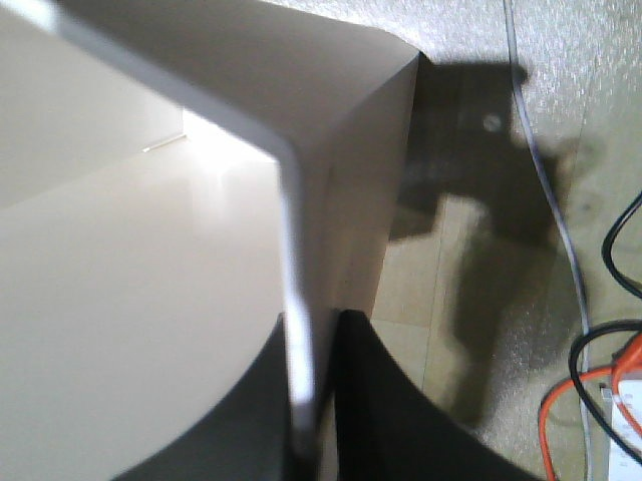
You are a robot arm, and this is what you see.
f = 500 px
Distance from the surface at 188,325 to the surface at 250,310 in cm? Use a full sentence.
The distance of the surface at 250,310 from the surface at 188,325 is about 3.9 cm.

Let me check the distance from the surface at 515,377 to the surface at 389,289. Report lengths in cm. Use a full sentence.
Measured in 3D, the distance from the surface at 515,377 to the surface at 389,289 is 19.3 cm.

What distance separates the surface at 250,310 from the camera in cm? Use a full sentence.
The camera sees the surface at 250,310 at a depth of 30.0 cm.

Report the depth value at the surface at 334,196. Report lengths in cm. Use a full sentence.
The distance from the camera to the surface at 334,196 is 13.5 cm.

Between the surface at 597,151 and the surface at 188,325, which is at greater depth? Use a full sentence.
For the surface at 597,151 versus the surface at 188,325, the deeper object is the surface at 597,151.

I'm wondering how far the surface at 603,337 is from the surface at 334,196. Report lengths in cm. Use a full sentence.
In the real scene, the surface at 334,196 and the surface at 603,337 are separated by 56.6 cm, point to point.

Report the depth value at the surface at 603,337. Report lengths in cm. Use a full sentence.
The range from the camera to the surface at 603,337 is 58.1 cm.

